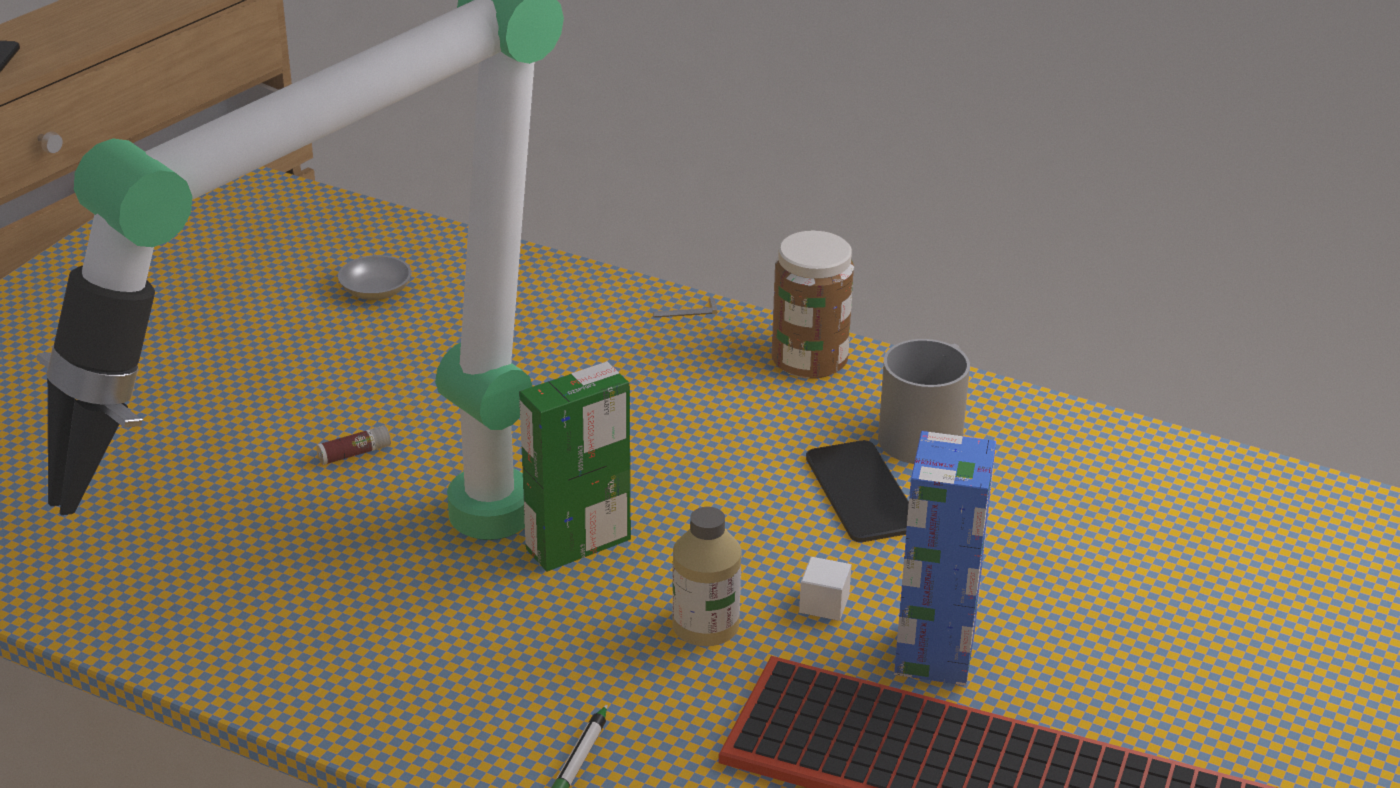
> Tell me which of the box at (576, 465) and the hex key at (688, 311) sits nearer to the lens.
the box
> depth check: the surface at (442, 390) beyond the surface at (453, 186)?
no
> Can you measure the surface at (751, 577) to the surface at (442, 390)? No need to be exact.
33 centimetres
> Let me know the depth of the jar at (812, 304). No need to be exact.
217 centimetres
